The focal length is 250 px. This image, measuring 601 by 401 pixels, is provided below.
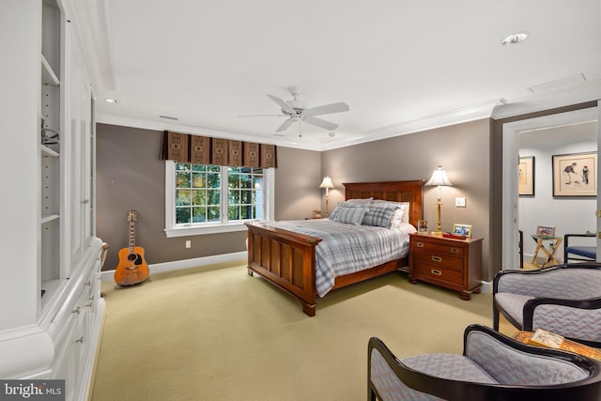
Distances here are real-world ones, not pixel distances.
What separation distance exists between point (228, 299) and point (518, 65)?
12.5 ft

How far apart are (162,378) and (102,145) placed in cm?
338

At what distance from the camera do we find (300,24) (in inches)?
70.1

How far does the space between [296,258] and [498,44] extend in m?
2.66

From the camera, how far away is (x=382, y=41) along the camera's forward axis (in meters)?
1.96

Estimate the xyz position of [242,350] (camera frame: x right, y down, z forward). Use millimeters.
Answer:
(-479, 1245, 2104)

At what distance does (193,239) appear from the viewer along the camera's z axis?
442cm

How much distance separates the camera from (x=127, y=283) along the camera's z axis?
3445mm

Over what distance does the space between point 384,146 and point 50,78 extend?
4.35 m

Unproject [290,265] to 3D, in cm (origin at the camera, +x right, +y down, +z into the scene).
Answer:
(-12, 77, 304)

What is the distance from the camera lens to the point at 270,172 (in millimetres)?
5254

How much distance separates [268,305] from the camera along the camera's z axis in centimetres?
293

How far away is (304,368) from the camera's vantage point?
6.20 ft

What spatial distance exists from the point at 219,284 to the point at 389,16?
3.54 m

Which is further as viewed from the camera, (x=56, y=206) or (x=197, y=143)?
(x=197, y=143)

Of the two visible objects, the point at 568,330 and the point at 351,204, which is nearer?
the point at 568,330

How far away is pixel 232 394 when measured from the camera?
1647 mm

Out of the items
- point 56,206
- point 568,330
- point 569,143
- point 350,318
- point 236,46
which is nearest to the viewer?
point 56,206

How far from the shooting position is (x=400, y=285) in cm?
357

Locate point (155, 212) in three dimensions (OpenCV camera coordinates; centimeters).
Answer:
(-233, 20, 407)

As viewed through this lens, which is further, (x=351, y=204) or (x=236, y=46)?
(x=351, y=204)

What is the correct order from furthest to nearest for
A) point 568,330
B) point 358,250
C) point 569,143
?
point 569,143 > point 358,250 > point 568,330

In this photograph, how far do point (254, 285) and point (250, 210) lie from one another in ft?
6.39
